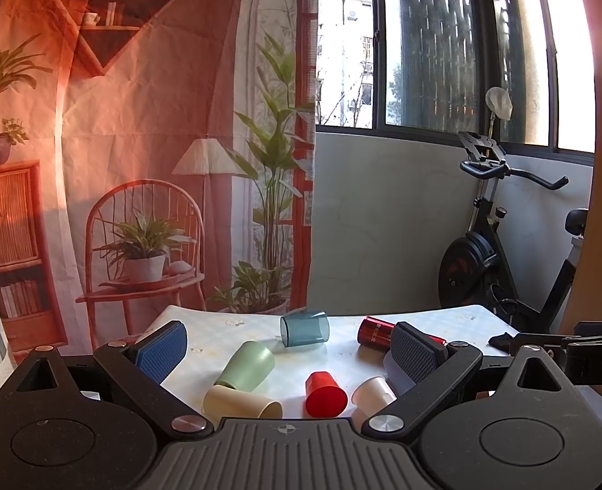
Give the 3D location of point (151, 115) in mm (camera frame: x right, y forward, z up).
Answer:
(-446, 887, 391)

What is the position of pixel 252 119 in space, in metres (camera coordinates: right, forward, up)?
(-0.168, 1.121, 0.442)

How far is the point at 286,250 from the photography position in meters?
1.356

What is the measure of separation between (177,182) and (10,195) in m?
0.534

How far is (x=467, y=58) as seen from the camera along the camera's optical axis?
1.696 meters

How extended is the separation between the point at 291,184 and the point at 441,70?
1.287 metres

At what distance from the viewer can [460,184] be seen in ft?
5.608

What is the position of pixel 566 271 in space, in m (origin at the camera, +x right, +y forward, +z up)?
(0.900, 0.864, -0.089)

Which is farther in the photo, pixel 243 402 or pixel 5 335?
pixel 5 335

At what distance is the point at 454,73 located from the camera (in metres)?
1.732

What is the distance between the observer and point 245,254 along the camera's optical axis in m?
1.242

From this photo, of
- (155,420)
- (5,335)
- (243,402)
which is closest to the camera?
(155,420)

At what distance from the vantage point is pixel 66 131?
2.379ft

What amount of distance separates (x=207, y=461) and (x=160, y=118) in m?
1.043

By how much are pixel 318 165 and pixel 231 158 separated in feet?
2.018

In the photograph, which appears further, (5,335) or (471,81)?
(471,81)

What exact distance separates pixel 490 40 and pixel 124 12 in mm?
2017

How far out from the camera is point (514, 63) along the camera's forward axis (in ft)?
4.816

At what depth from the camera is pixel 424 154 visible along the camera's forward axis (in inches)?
65.23

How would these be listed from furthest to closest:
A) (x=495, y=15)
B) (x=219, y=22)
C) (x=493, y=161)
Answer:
(x=495, y=15)
(x=493, y=161)
(x=219, y=22)

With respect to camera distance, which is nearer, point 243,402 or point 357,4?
point 243,402

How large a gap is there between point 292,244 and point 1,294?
3.578ft

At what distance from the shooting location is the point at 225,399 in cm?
43.0
